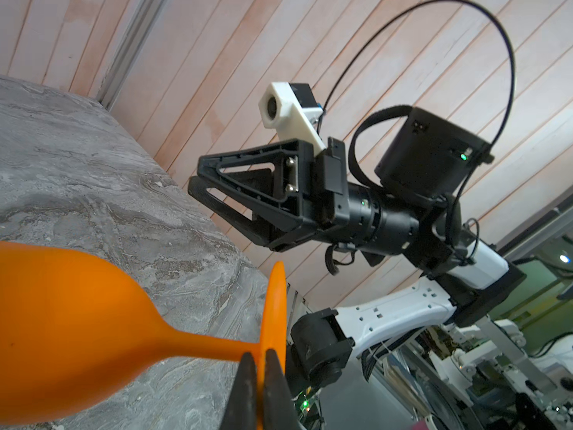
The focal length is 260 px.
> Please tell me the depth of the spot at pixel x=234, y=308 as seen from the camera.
I'd estimate 49.9 centimetres.
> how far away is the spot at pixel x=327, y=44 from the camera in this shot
Depth: 62.4 centimetres.
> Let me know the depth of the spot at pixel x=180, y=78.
Roughly 67.1 centimetres.
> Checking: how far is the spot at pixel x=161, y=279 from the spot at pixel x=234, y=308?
~15.6 centimetres
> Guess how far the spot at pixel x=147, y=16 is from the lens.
62.8 centimetres or so.
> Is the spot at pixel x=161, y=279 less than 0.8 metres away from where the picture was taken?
Yes
